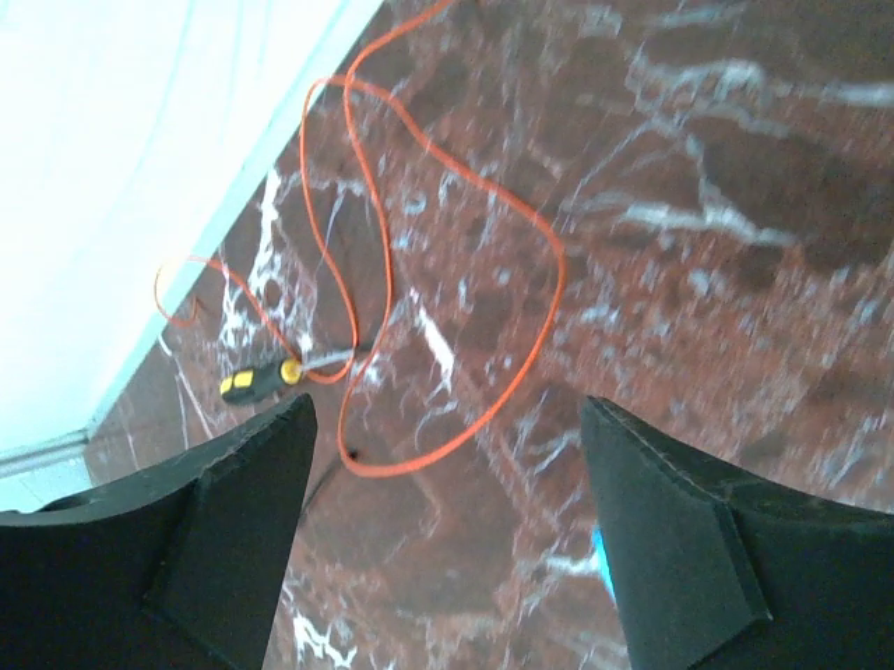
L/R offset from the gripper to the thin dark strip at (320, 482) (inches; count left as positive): 3.2
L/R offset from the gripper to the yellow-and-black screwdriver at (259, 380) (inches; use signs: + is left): 4.8
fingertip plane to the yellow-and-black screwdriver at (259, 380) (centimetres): 12.9
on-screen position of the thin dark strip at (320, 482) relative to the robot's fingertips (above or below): below
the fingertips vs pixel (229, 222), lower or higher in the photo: lower
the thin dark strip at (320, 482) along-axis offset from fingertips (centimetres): 7.9
